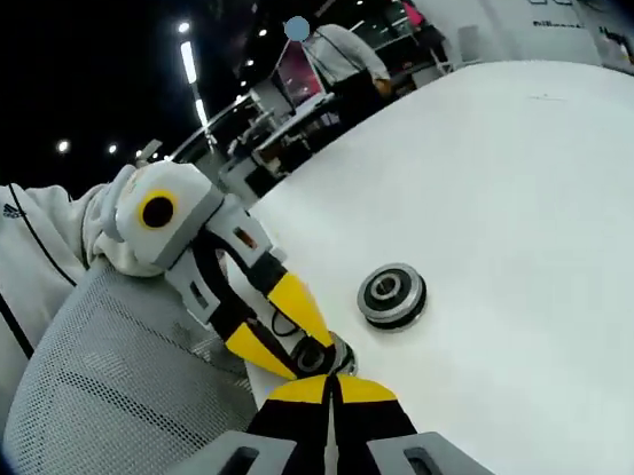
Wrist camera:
<question>If you stretched a string from the spot at (409,272) straight to the spot at (407,242), how long would it be? No need to be exact.</question>
<answer>Around 5 centimeters, point to point.</answer>
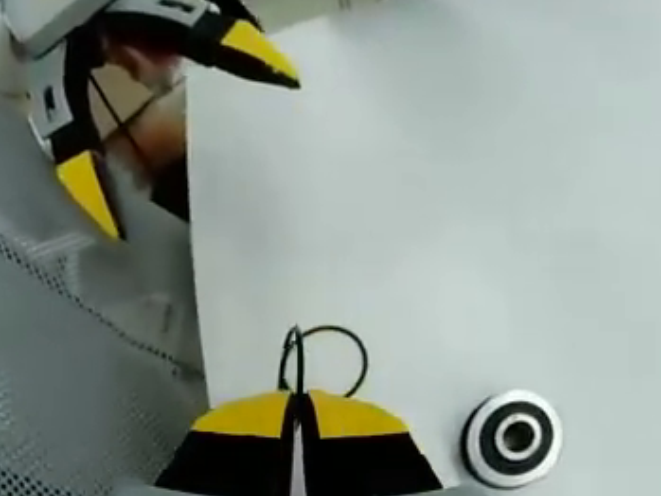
<question>If you stretched a string from the spot at (440,159) straight to the spot at (349,35), how long would it be? No need to be exact.</question>
<answer>Around 24 centimeters, point to point.</answer>
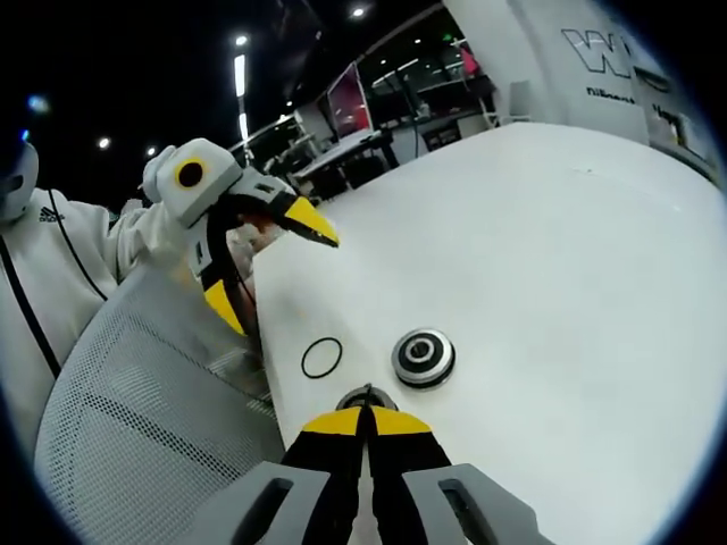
<question>If you stretched a string from the spot at (197,207) straight to the spot at (366,329), how long would it be? No need to be exact.</question>
<answer>Around 19 centimeters, point to point.</answer>
